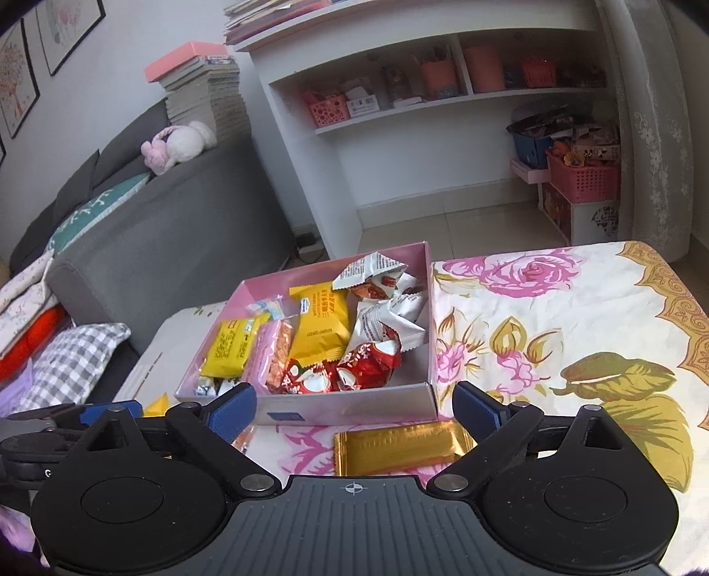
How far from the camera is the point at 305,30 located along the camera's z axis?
1.756ft

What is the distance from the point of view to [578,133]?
64.2cm

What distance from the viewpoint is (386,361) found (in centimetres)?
23.7

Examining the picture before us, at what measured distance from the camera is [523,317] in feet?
0.96

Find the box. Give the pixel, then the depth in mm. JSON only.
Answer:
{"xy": [345, 410], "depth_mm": 246}

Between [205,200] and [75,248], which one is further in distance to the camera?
[205,200]

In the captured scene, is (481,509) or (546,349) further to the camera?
(546,349)

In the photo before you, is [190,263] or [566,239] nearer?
[190,263]

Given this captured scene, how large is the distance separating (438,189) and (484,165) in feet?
0.66

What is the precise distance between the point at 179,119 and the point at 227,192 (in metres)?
0.31

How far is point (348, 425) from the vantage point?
10.24 inches

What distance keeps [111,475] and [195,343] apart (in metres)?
0.42

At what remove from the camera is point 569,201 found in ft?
2.44

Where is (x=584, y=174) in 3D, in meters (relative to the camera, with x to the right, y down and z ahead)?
(0.583, -0.337, 0.644)

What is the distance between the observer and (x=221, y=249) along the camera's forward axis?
0.83m

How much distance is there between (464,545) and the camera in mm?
40

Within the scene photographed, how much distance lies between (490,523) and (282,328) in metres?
0.29

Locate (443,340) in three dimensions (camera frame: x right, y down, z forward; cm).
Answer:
(8.3, 3.2, 30.4)
